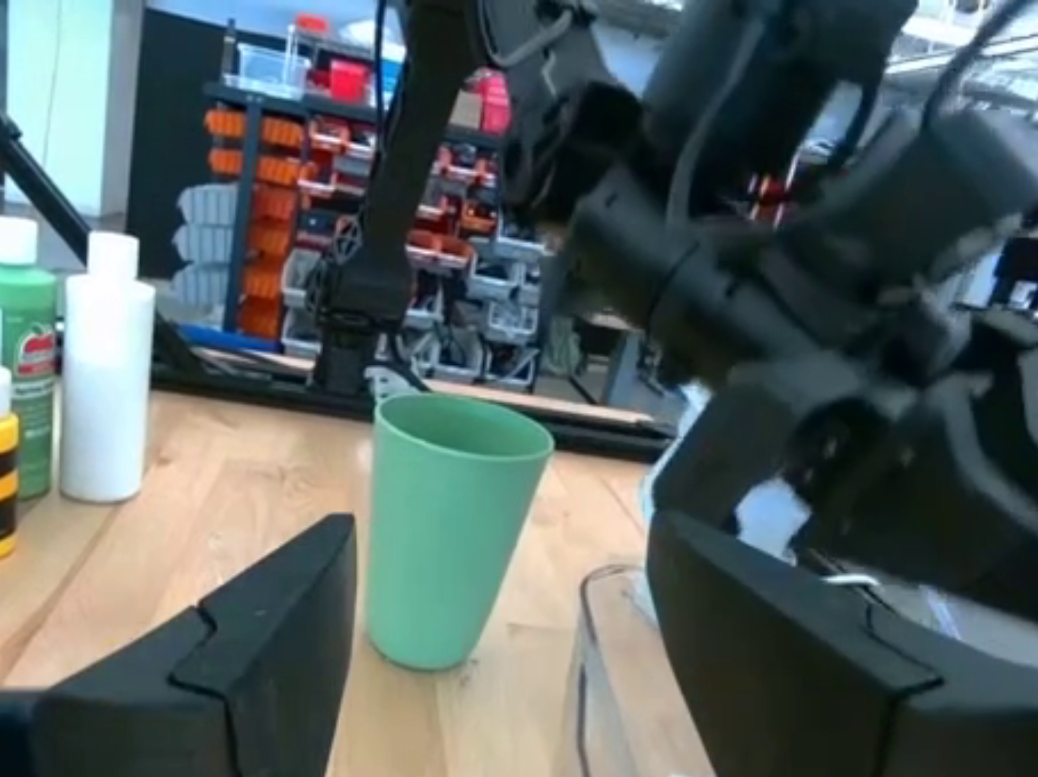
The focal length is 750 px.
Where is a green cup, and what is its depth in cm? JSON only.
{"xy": [421, 618], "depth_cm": 35.5}
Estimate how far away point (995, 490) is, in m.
0.187
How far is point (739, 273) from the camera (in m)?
0.233
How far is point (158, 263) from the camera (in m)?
3.609
